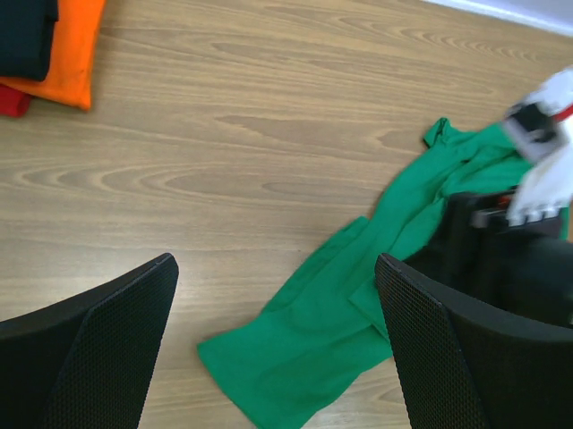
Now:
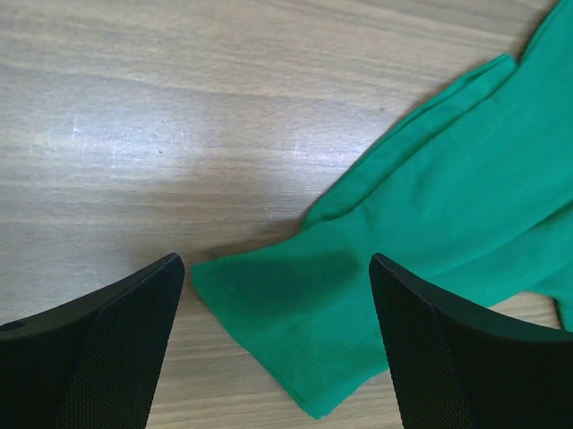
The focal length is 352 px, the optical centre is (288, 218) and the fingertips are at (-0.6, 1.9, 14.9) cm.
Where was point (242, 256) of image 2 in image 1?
[225, 335]
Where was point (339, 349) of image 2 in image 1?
[288, 395]
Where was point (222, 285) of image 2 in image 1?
[215, 354]
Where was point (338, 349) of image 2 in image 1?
[288, 395]
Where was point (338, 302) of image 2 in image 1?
[284, 363]
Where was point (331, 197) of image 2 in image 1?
[275, 299]
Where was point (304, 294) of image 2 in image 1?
[262, 358]
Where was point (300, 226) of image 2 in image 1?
[258, 318]
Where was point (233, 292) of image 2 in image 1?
[222, 360]
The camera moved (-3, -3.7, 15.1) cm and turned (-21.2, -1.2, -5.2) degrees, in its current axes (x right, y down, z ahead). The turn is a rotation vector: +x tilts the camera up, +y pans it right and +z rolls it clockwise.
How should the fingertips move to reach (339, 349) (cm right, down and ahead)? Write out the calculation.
Same point in image 1: (288, 395)
Lens distortion: small
Corrected for the turn = (288, 395) rotated by (21.2, 1.2, 5.2) degrees = (286, 252)
Shift in y = 252 - 349 = -97 px
Pixels from centre = 252 - 218 = 34 px
Depth = (focal length · move down - pixels from centre · move ahead) / shift = (352 · (-3.7) - 34 · 15.1) / (-97) = (-1302.4 - 513.4) / (-97) = -1815.8 / (-97) = 18.7 cm
Right of the camera = (x - centre x) · depth / focal length = (339 - 288) · 18.7 / 352 = 2.7 cm
Down from the camera = (y - centre y) · depth / focal length = (349 - 218) · 18.7 / 352 = 7.0 cm
From the fingertips = (right, down, depth) - fingertips = (2.7, 7.0, 18.7) - (-0.6, 1.9, 14.9) = (3.3, 5.1, 3.8) cm
Would the fingertips close on that exact spot? no
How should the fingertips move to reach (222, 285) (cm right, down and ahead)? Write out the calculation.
Same point in image 1: (215, 354)
Lens distortion: small
Corrected for the turn = (215, 354) rotated by (21.2, 1.2, 5.2) degrees = (222, 211)
Shift in y = 211 - 285 = -74 px
Pixels from centre = 211 - 218 = -7 px
Depth = (focal length · move down - pixels from centre · move ahead) / shift = (352 · (-3.7) - (-7) · 15.1) / (-74) = (-1302.4 - (-105.7)) / (-74) = -1196.7 / (-74) = 16.2 cm
Right of the camera = (x - centre x) · depth / focal length = (222 - 288) · 16.2 / 352 = -3.0 cm
Down from the camera = (y - centre y) · depth / focal length = (285 - 218) · 16.2 / 352 = 3.1 cm
From the fingertips = (right, down, depth) - fingertips = (-3.0, 3.1, 16.2) - (-0.6, 1.9, 14.9) = (-2.4, 1.2, 1.3) cm
Would the fingertips close on that exact spot? maybe
